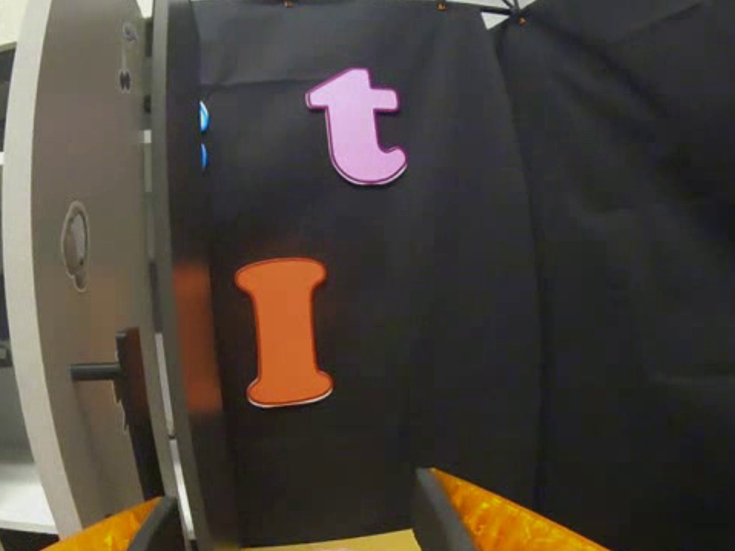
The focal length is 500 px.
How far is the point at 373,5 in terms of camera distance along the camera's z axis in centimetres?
100.8

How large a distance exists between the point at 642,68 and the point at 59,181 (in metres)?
1.017

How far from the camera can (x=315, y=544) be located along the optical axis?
3.022ft

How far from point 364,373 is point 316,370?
0.315 feet

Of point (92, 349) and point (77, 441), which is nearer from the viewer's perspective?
point (77, 441)

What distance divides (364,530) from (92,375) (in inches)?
37.27

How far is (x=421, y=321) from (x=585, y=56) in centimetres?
76.1

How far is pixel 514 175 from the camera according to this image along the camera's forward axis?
106.5 cm

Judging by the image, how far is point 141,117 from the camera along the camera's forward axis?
0.436 m

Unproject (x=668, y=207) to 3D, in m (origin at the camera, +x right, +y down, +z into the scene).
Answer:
(0.574, -0.145, 0.801)

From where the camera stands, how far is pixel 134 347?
0.229 metres

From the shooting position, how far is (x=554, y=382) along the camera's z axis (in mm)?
1023

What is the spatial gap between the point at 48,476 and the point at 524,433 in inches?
41.14

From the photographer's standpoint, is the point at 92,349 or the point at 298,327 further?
the point at 298,327

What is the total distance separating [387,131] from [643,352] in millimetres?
721

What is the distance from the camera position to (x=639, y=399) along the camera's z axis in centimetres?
84.4

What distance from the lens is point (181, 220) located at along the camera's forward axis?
52.6 cm

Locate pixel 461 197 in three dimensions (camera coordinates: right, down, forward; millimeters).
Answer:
(202, -188, 1026)

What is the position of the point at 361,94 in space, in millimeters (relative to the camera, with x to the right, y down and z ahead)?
(-2, -433, 979)

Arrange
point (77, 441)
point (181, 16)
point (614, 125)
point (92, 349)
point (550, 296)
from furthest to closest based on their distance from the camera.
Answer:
1. point (550, 296)
2. point (614, 125)
3. point (181, 16)
4. point (92, 349)
5. point (77, 441)

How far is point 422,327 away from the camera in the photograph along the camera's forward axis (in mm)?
990

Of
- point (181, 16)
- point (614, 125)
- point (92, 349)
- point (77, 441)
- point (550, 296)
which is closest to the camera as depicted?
point (77, 441)

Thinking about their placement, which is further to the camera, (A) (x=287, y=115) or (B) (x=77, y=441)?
(A) (x=287, y=115)
